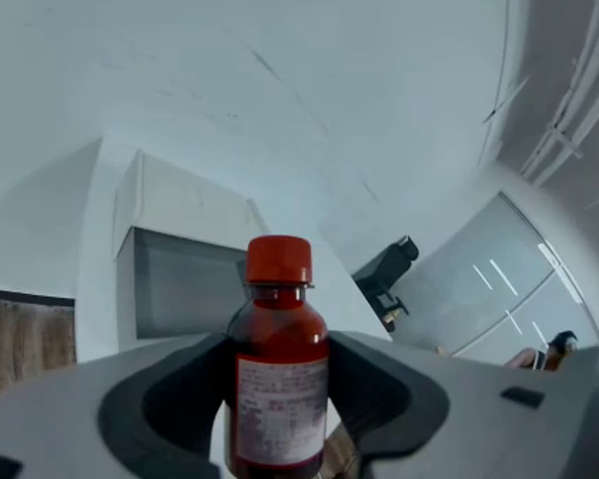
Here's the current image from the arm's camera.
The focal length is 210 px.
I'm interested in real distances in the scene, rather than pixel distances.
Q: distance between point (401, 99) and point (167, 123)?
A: 707 mm
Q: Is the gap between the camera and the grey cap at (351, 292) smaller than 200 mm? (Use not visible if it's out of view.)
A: not visible
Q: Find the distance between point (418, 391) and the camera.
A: 47 mm
